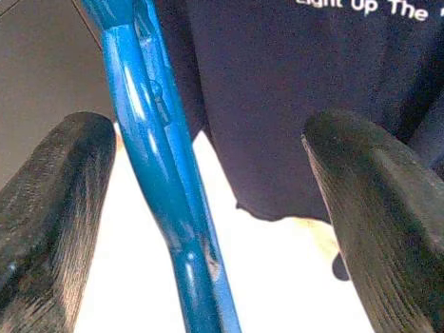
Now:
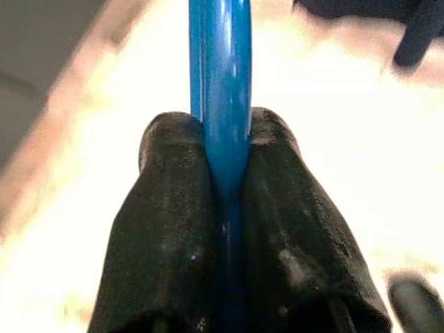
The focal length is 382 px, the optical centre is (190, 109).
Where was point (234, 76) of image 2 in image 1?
moved
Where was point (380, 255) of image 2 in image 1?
out of view
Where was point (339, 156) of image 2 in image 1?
out of view
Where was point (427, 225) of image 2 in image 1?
out of view
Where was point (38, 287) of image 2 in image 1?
out of view
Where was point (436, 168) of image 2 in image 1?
out of view
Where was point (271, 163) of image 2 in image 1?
on the gripper
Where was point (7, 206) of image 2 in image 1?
out of view
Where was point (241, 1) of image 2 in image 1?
moved
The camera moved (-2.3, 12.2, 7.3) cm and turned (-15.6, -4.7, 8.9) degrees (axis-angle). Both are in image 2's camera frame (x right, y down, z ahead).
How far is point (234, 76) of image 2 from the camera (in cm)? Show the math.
In image 1: it moved, so can't triangulate
Depth by eye ≈ 7.0 cm
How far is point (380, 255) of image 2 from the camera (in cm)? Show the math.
In image 1: out of view, so can't triangulate
Depth by eye ≈ 59.9 cm
